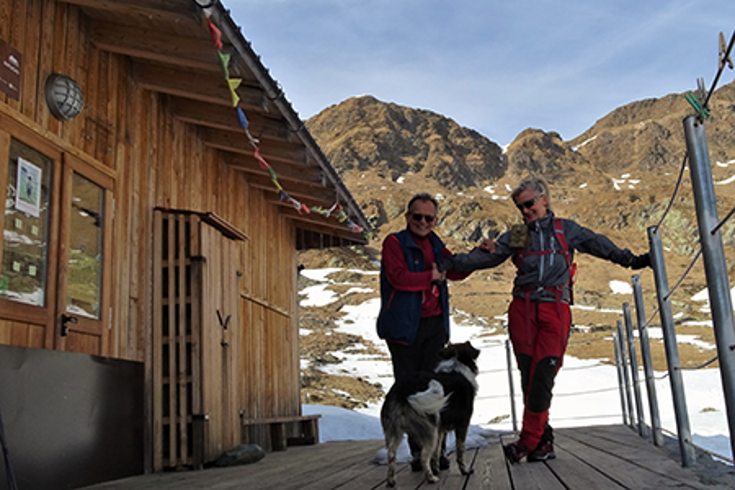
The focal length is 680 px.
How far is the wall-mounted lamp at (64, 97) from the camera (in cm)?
446.9
